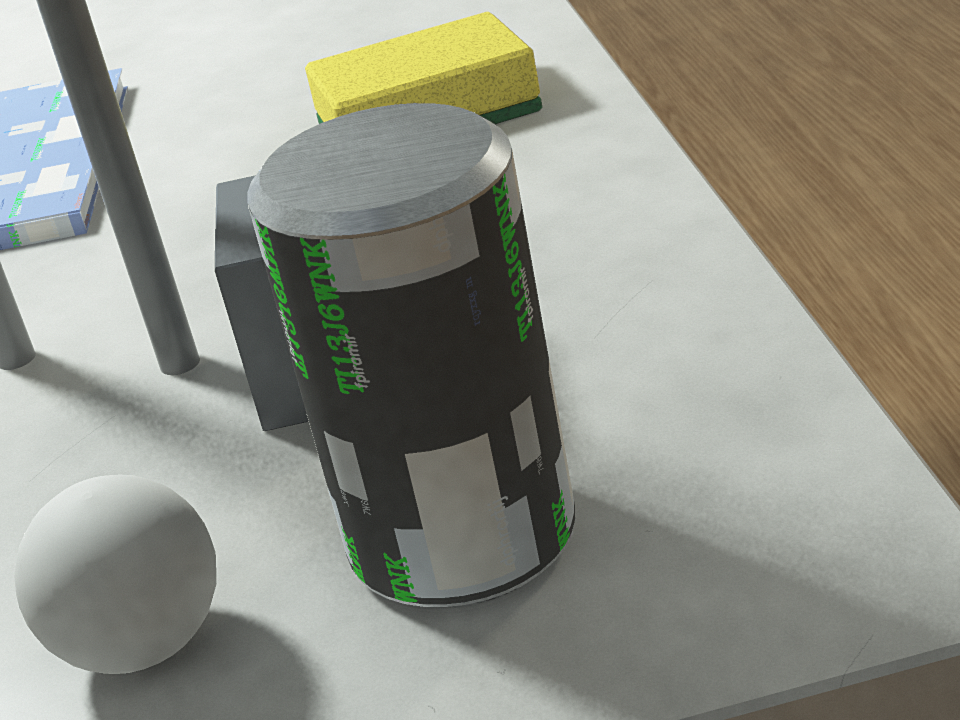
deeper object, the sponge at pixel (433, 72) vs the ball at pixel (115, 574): sponge
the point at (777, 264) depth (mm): 1964
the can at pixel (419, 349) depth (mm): 374
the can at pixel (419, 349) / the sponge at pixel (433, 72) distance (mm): 316
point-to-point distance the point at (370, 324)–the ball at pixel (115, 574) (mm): 93
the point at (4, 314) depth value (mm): 564
